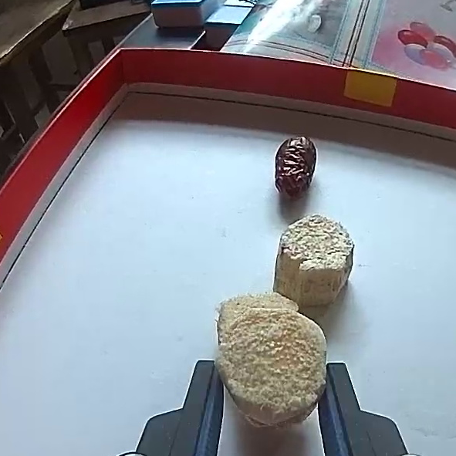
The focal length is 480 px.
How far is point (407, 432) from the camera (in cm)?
14.1
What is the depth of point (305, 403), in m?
0.102
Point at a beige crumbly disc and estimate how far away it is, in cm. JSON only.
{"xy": [314, 247], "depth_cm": 15.9}
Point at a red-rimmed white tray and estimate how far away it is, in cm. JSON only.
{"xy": [70, 320], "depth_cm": 16.7}
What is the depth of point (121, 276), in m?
0.178
